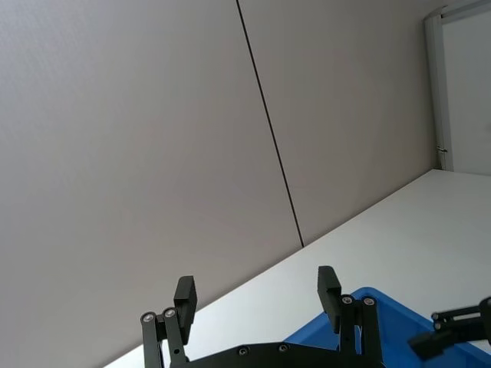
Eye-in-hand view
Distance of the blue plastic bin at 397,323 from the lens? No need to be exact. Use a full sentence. The blue plastic bin at 397,323 sits 32 cm from the camera.
